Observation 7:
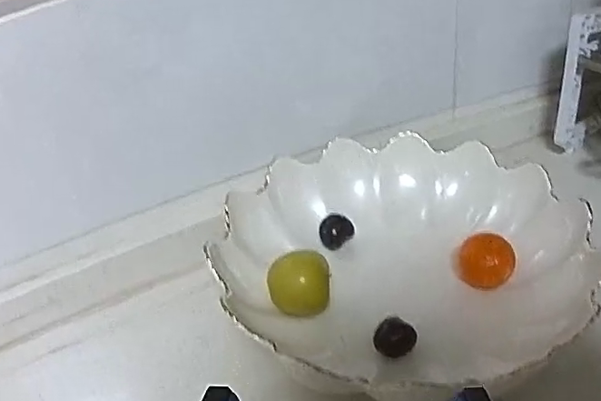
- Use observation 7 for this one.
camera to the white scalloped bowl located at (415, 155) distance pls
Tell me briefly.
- That's 496 millimeters.
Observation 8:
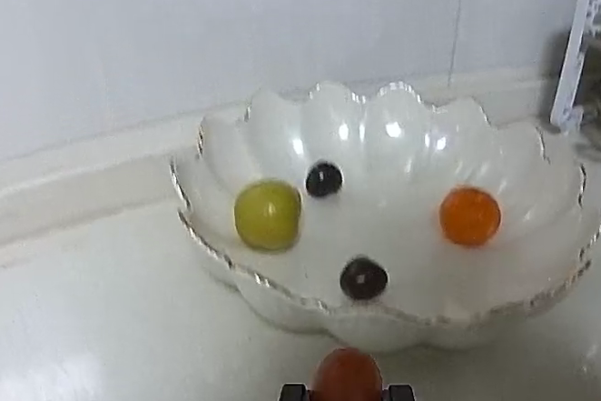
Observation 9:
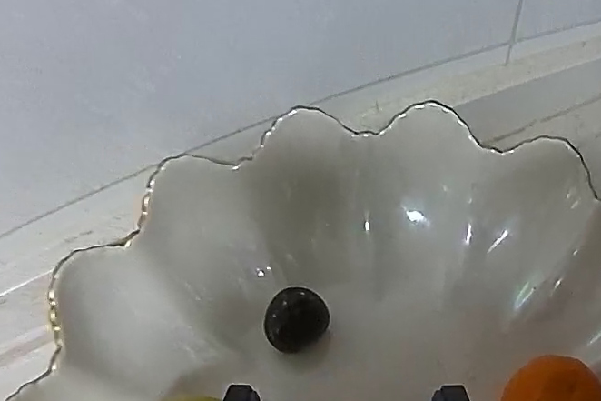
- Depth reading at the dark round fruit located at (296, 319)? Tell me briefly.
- Approximately 237 millimeters.
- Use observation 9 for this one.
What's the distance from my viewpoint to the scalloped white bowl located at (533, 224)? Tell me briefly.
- 250 millimeters.
